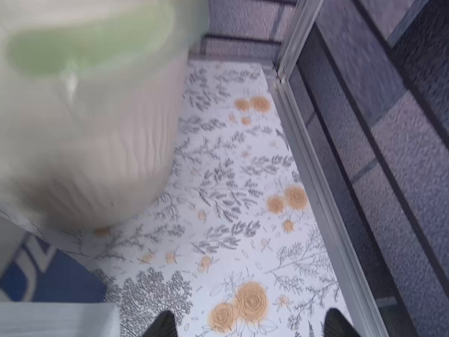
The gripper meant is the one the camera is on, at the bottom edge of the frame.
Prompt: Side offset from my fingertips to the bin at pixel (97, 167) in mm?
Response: For the bin at pixel (97, 167): 129 mm left.

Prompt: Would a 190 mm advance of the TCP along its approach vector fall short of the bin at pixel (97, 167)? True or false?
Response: False

